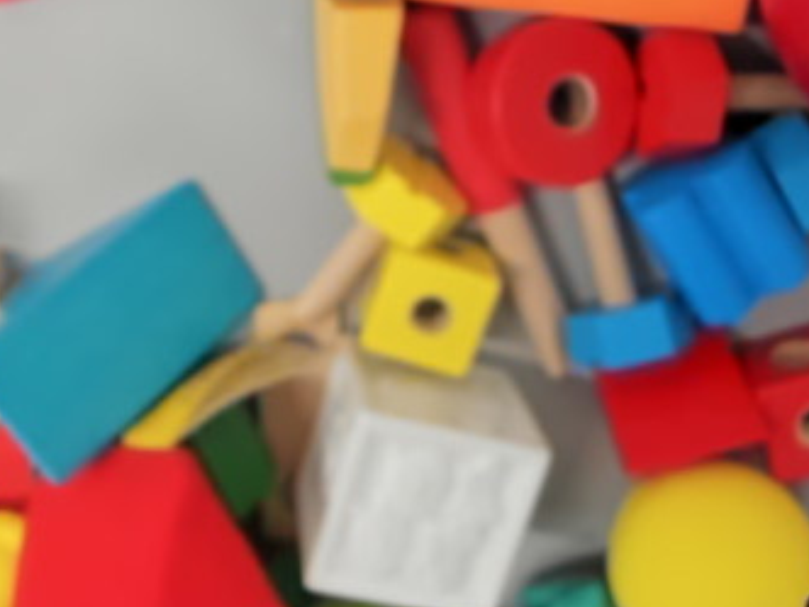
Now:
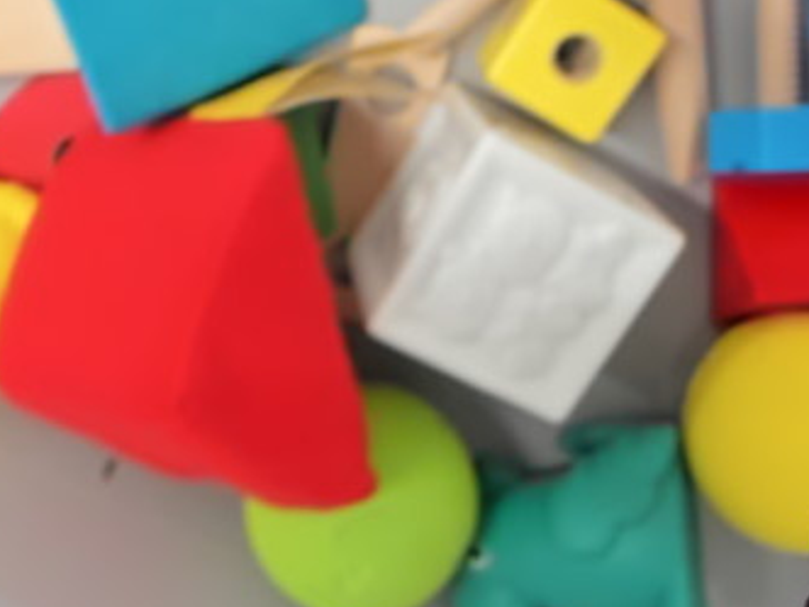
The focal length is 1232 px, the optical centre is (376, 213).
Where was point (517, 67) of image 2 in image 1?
[383, 332]
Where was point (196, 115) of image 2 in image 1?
[128, 441]
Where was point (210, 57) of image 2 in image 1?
[130, 389]
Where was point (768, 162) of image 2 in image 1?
[614, 359]
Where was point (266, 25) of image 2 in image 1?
[174, 343]
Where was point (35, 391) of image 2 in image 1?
out of view
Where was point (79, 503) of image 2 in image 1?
out of view
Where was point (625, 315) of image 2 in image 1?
[517, 524]
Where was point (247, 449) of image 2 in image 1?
out of view
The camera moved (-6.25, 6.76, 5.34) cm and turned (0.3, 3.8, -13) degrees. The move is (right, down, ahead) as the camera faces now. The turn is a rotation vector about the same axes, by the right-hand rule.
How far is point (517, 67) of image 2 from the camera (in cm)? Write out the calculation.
In image 1: (383, 332)
Lens distortion: small
Without the rotation = (383, 332) rotated by (-0.3, -3.8, 13) degrees = (274, 328)
Disparity in y = 328 − 67 = 261 px
Pixels from centre = 328 − 213 = 115 px
Depth = (focal length × move down − pixels from centre × move ahead) / disparity = (1232 × 6.76 − 115 × 5.34) / 261 = (8328.32 − 614.1) / 261 = 7714.22 / 261 = 29.6 cm
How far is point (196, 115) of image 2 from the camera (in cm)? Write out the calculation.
In image 1: (128, 441)
Lens distortion: small
Without the rotation = (128, 441) rotated by (-0.3, -3.8, 13) degrees = (-5, 379)
Disparity in y = 379 − 115 = 264 px
Pixels from centre = 379 − 213 = 166 px
Depth = (focal length × move down − pixels from centre × move ahead) / disparity = (1232 × 6.76 − 166 × 5.34) / 264 = (8328.32 − 886.44) / 264 = 7441.88 / 264 = 28.2 cm
